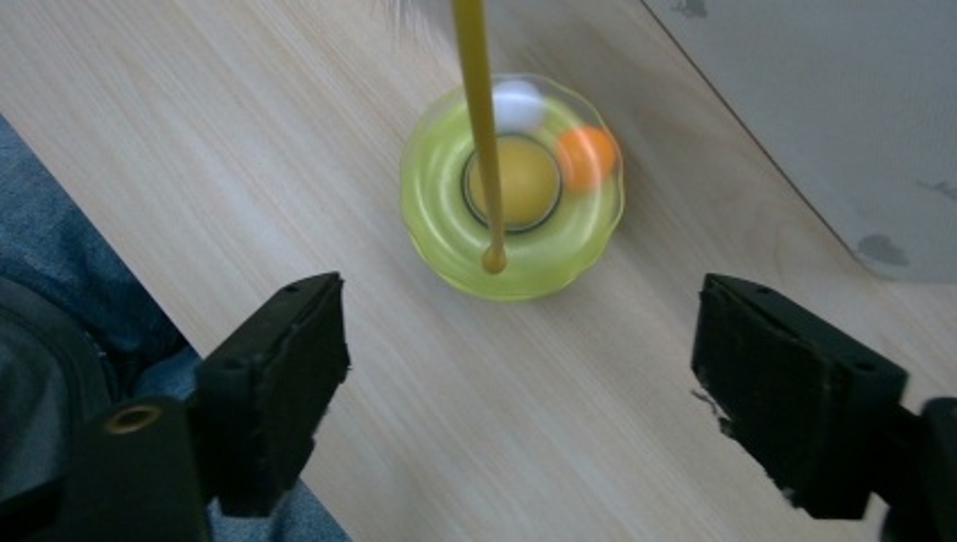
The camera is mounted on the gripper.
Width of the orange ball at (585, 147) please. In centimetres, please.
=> About 2.2 centimetres across.
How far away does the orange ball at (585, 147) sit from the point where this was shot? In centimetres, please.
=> Maybe 17.5 centimetres.
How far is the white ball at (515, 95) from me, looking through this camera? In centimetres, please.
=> Close to 17.5 centimetres.
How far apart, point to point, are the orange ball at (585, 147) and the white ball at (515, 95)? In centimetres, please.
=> 3.1 centimetres
